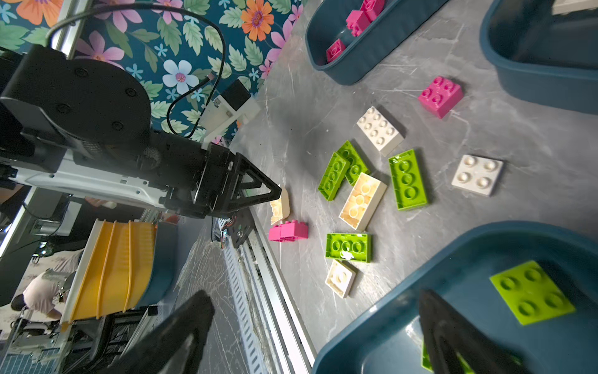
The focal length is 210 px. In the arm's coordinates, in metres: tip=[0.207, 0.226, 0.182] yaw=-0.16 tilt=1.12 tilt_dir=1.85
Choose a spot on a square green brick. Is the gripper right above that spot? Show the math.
Square green brick: pixel (536, 301)
Spot straight below the gripper: (398, 298)
Offset right in the image ~ 0.079 m
Offset up in the image ~ -0.002 m
Image right, in the arm's axes = (cos(yaw), sin(yaw)) = (cos(-0.16), sin(-0.16)) = (0.987, -0.159)
Image up, in the arm's axes = (-sin(yaw), cos(yaw)) = (0.159, 0.987)
Move = offset right * image right + offset up * image up = 0.079 * (0.987, -0.159) + (-0.002) * (0.159, 0.987) = (0.078, -0.015) m
Goal = tip + move = (0.207, 0.226) + (0.078, -0.015) = (0.285, 0.211) m
Length of the move = sqrt(0.078**2 + (-0.015)**2) = 0.079 m
Lined up (within 0.02 m)? 0.079 >= 0.02, so no
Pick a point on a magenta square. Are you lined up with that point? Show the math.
Magenta square: pixel (441, 96)
Spot straight below the gripper: (398, 298)
Offset right in the image ~ 0.070 m
Offset up in the image ~ 0.185 m
Image right, in the arm's axes = (cos(yaw), sin(yaw)) = (cos(-0.16), sin(-0.16)) = (0.987, -0.159)
Image up, in the arm's axes = (-sin(yaw), cos(yaw)) = (0.159, 0.987)
Move = offset right * image right + offset up * image up = 0.070 * (0.987, -0.159) + 0.185 * (0.159, 0.987) = (0.099, 0.171) m
Goal = tip + move = (0.207, 0.226) + (0.099, 0.171) = (0.306, 0.397) m
Length of the move = sqrt(0.099**2 + 0.171**2) = 0.198 m
Lined up (within 0.02 m)? 0.198 >= 0.02, so no
